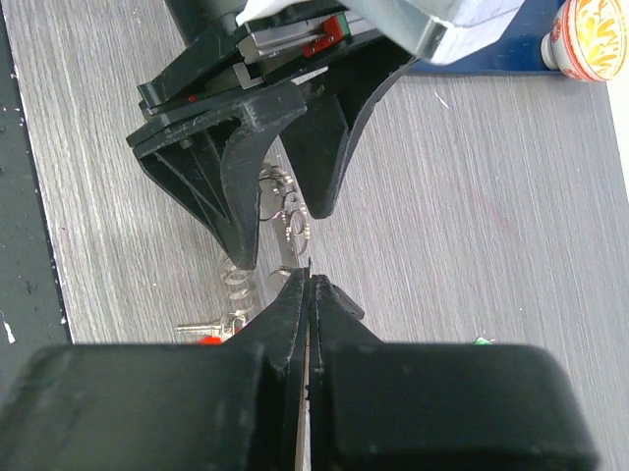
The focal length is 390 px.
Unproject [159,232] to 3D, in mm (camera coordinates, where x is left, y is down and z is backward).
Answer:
(115, -2, -282)

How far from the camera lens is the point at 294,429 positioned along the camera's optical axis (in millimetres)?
64

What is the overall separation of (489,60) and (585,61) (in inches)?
4.11

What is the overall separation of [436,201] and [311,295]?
0.31 m

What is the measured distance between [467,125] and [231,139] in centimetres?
36.9

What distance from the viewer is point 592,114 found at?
523mm

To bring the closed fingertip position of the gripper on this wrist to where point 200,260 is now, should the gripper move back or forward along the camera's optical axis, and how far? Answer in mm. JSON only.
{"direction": "forward", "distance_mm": 143}

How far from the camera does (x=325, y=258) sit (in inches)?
13.29

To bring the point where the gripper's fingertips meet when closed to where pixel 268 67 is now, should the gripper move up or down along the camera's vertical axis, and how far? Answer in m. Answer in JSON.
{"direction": "up", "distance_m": 0.082}

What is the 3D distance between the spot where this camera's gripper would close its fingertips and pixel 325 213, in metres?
0.09

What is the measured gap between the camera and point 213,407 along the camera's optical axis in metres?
0.03

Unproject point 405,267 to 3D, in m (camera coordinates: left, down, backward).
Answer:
(-0.087, 0.031, -0.373)

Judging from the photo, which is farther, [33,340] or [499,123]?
[499,123]

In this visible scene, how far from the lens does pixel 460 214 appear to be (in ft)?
1.34

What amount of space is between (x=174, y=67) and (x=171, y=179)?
0.186 ft

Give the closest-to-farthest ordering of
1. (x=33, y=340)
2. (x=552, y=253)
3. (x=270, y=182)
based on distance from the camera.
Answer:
(x=33, y=340), (x=270, y=182), (x=552, y=253)

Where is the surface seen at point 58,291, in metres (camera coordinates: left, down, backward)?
(0.171, 0.038, -0.253)

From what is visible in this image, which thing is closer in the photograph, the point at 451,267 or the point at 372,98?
the point at 372,98

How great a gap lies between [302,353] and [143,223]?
0.788 feet

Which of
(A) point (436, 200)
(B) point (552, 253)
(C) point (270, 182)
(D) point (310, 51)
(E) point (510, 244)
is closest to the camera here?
(D) point (310, 51)

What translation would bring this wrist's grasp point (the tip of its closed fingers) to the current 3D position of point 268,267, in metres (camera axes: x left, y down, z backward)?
(0.036, 0.008, -0.166)

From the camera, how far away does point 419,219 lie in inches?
15.12

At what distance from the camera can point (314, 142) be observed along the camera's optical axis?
209 mm

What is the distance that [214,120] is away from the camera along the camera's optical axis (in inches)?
4.64

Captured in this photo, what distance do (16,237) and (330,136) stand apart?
0.696 ft

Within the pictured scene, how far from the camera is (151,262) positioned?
27.8 centimetres

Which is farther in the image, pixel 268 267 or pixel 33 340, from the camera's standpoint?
pixel 268 267
